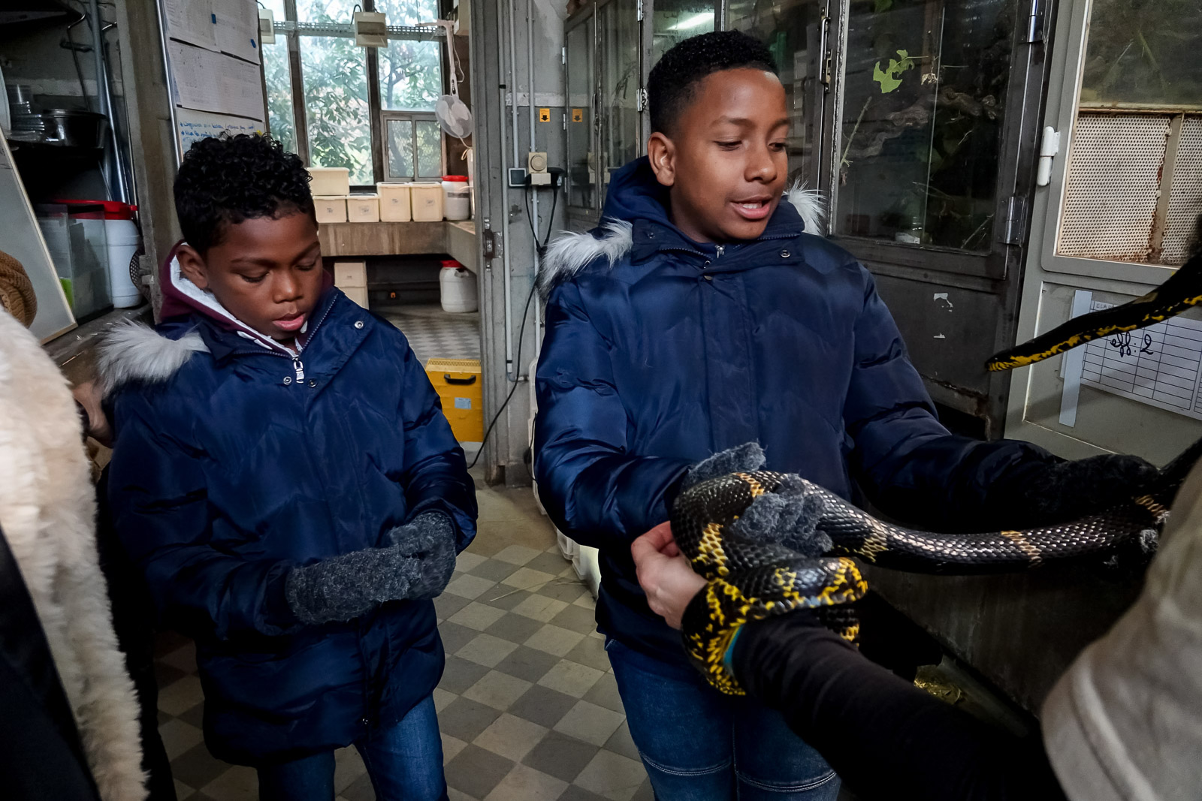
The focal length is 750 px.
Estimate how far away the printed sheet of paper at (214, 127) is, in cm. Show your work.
Opposite edges: (179, 137), (263, 123)
Actual size ≈ 30.2 cm
Apparent size = sqrt((263 - 179)^2 + (137 - 123)^2) = 85 px
Distance from the camera = focal length * actual size / apparent size = 750 * 30.2 / 85 = 266.5 cm
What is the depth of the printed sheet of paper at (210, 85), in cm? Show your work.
Opposite edges: (172, 72), (262, 87)
Actual size ≈ 33.6 cm
Apparent size = sqrt((262 - 172)^2 + (87 - 72)^2) = 91 px
Distance from the camera = focal length * actual size / apparent size = 750 * 33.6 / 91 = 276.9 cm
